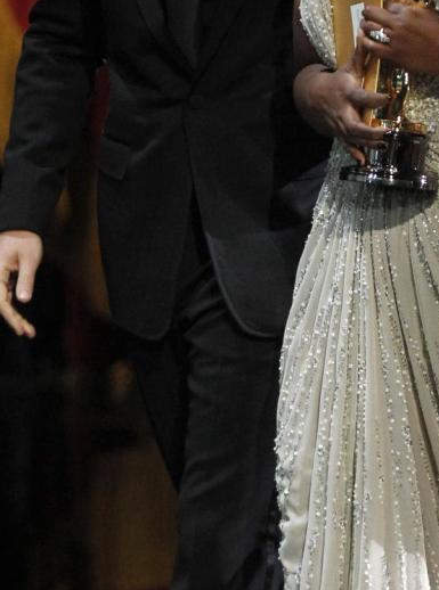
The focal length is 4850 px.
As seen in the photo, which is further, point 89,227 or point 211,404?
point 89,227

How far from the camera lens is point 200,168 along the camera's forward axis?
6309mm

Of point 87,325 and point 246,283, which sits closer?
point 246,283

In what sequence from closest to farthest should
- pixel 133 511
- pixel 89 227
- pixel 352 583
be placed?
pixel 352 583 < pixel 89 227 < pixel 133 511

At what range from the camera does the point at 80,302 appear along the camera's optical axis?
11.7 m

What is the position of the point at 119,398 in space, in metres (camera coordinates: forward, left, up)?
(18.35, 0.38, -0.39)

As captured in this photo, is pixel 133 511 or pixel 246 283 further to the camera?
pixel 133 511

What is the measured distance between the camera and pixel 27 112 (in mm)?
6567

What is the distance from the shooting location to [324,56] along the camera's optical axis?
20.0ft

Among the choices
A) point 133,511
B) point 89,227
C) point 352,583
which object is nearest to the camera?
point 352,583

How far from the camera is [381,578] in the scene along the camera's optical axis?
5904mm

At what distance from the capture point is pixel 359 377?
6.03 meters

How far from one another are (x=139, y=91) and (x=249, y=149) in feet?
0.56

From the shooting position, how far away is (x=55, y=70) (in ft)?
21.6

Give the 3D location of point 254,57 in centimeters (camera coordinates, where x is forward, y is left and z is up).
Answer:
(639, -5, 31)

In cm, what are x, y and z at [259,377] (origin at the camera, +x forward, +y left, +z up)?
(632, -5, -11)

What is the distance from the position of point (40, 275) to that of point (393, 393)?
11.3m

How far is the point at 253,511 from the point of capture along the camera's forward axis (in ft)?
20.8

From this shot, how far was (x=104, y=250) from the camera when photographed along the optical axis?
638cm

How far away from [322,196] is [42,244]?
48 cm

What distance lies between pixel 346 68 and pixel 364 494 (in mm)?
526

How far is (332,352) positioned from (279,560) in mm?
375

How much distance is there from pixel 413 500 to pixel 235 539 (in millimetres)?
386
